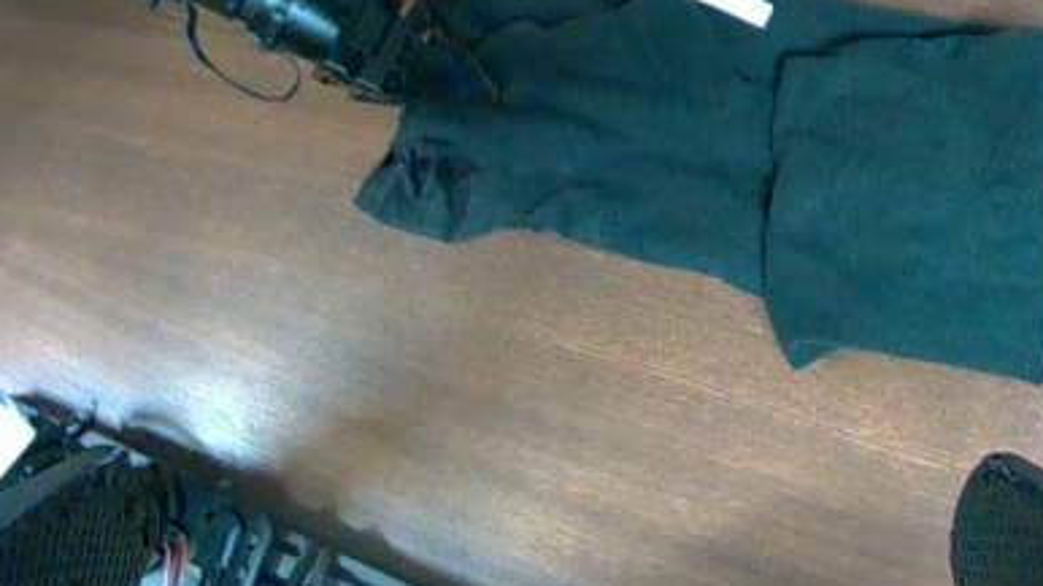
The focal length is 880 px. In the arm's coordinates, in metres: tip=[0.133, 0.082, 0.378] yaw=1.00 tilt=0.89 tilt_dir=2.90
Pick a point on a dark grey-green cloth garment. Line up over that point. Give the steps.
Dark grey-green cloth garment: at (822, 160)
Going straight down, the gripper lands at: (846, 536)
Error right in the picture ≈ 0.013 m, ignoring height (the point only appears left of the landing spot because of the viewpoint)
Error up in the picture ≈ 0.187 m
Picture right, in the arm's axes = (cos(yaw), sin(yaw)) = (cos(1.00), sin(1.00)) = (0.540, 0.841)
Picture up, in the arm's axes = (-sin(yaw), cos(yaw)) = (-0.841, 0.540)
Move = error right · picture right + error up · picture up = 0.013 · (0.540, 0.841) + 0.187 · (-0.841, 0.540) = (-0.150, 0.112) m
Goal = tip + move = (0.133, 0.082) + (-0.150, 0.112) = (-0.017, 0.194) m
Distance to move = √((-0.150)² + 0.112²) = 0.187 m
Lined up already (within 0.02 m)? 0.187 ≥ 0.02, so no
